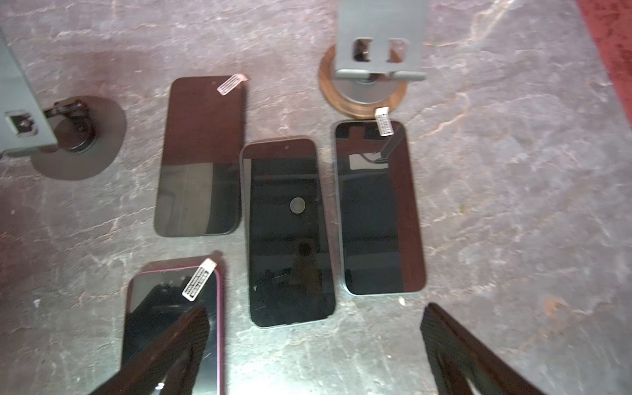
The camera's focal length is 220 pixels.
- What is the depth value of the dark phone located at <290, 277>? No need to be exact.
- around 7 in
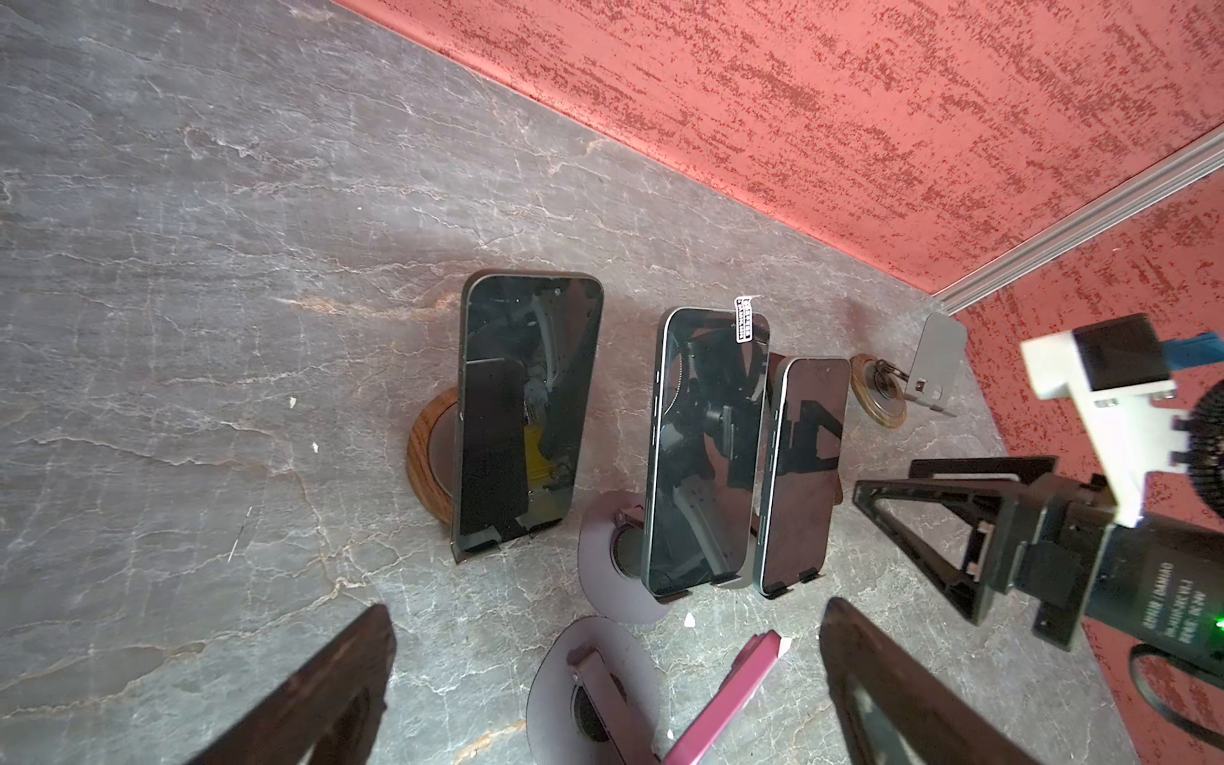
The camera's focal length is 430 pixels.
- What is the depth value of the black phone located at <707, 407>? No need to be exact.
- around 9 in
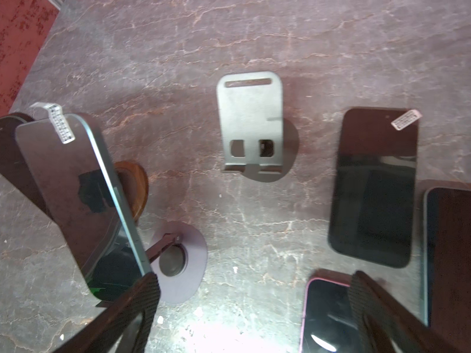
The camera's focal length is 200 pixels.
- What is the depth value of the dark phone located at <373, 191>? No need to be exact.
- around 8 in
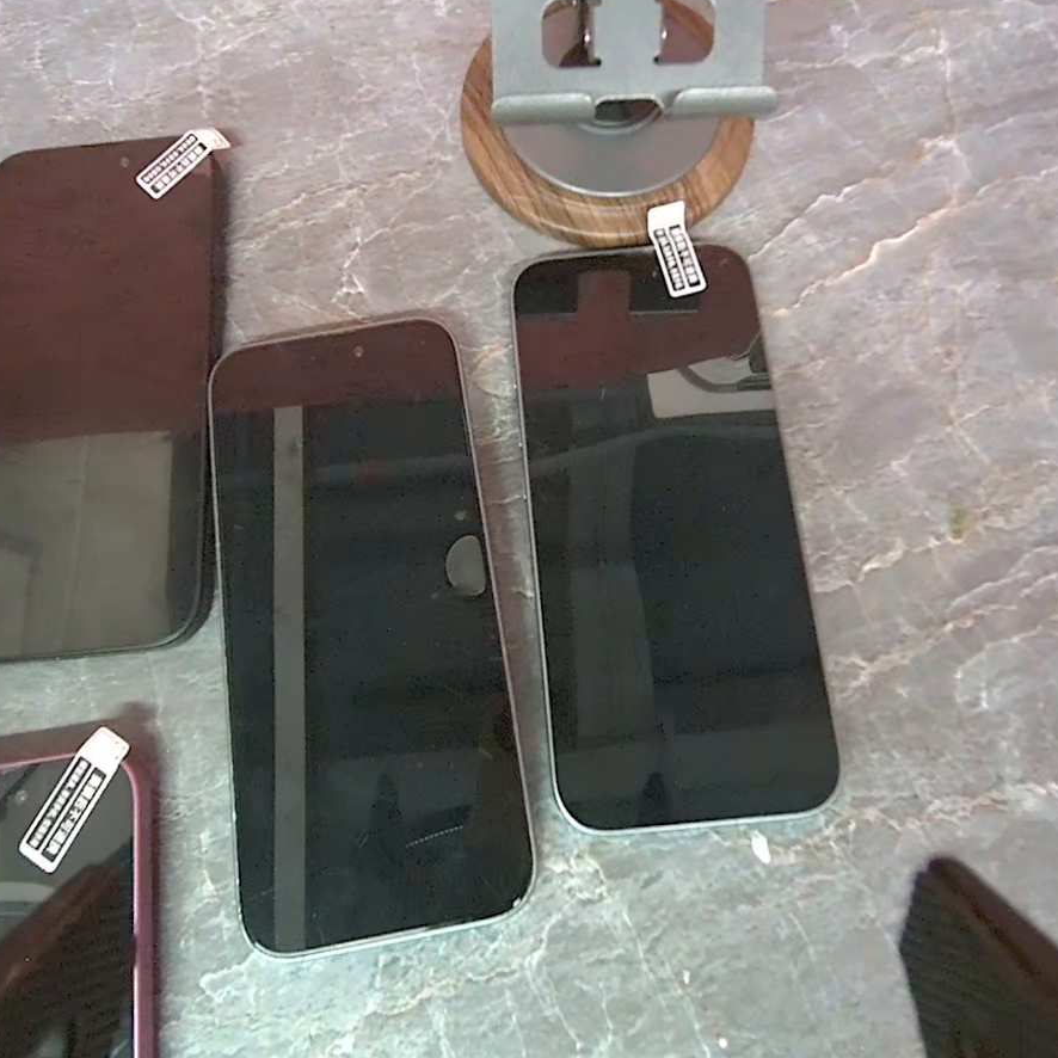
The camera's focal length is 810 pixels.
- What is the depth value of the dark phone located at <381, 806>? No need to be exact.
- around 8 in
